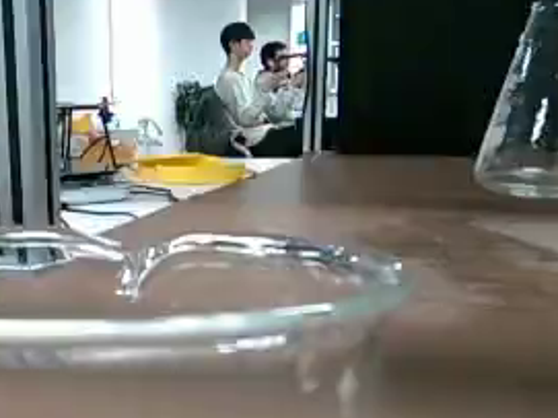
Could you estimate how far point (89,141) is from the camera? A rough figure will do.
1.40 meters
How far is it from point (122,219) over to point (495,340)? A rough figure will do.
0.53 meters
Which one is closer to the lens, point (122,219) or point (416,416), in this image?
point (416,416)
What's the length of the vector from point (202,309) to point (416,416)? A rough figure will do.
0.17 meters
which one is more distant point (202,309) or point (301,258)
point (301,258)
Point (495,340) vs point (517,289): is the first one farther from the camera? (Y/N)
N
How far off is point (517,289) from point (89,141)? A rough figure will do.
0.95 meters
